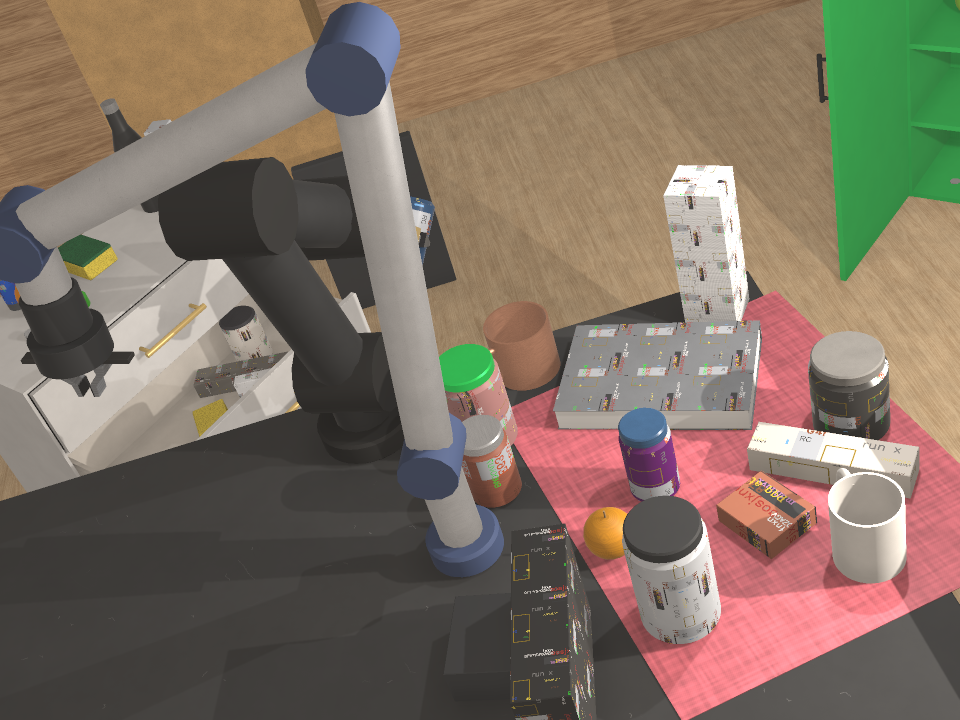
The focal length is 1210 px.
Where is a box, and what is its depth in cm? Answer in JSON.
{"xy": [829, 455], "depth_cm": 138.4}
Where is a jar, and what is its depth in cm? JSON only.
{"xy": [671, 569], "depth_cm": 120.1}
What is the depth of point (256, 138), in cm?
108.4
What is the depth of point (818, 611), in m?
1.276
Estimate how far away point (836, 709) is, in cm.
118.8
